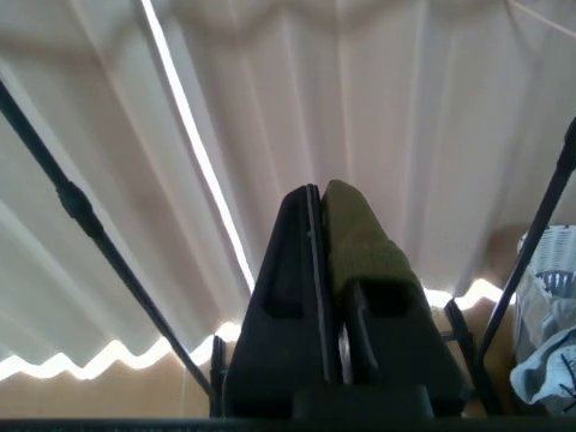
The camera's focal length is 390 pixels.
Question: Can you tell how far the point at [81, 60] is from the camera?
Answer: 0.615 metres

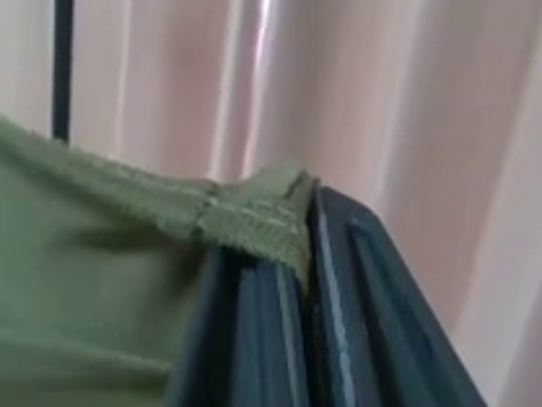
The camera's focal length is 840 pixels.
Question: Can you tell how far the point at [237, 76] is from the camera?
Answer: 0.879 metres

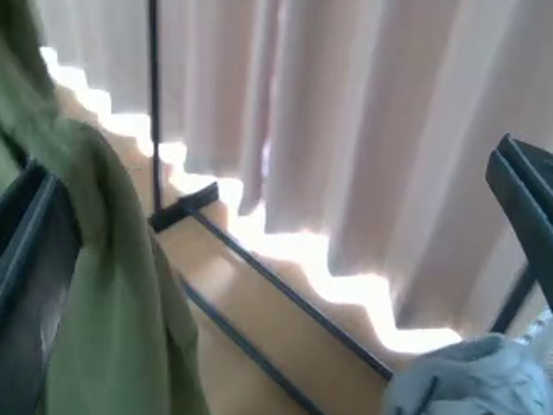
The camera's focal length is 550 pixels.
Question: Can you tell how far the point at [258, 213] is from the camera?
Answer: 1.214 metres

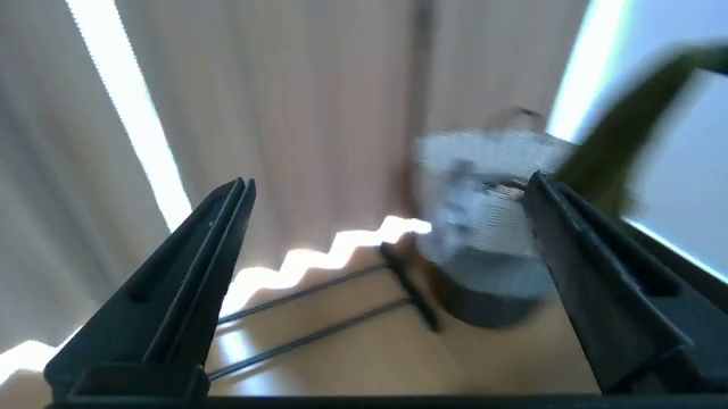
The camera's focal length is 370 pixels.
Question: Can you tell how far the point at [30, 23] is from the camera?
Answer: 0.652 metres

